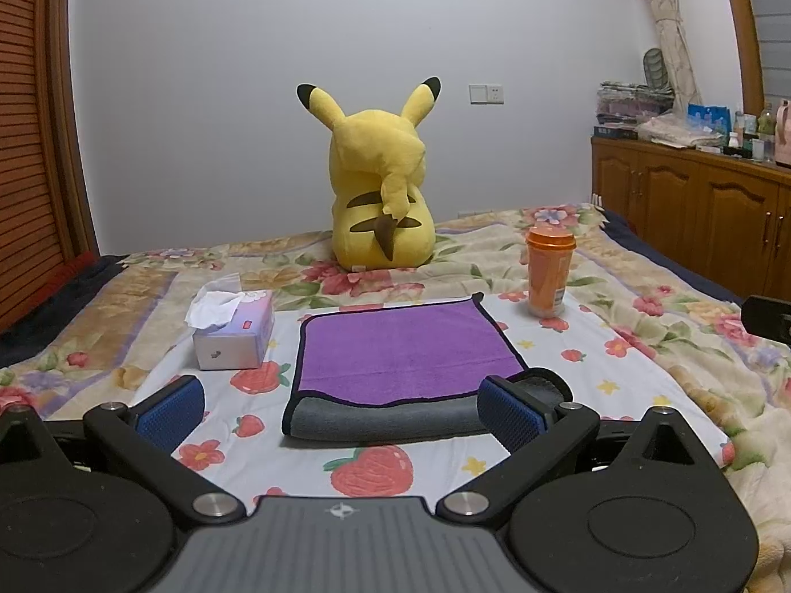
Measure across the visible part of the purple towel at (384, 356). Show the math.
Real size ≈ 29.7 cm
Endpoints: (296, 368), (507, 340)
Size in the image = √((507 - 296)² + (368 - 340)²) = 213 px
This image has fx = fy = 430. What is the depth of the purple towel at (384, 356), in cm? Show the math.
Distance = focal length × real size / size in the image = 430 × 29.7 / 213 = 60.0 cm
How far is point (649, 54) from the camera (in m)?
1.586
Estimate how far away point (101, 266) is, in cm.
96.4
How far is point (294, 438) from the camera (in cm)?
42.4
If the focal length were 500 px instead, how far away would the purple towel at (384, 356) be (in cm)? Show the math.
Distance = focal length × real size / size in the image = 500 × 29.7 / 213 = 69.7 cm
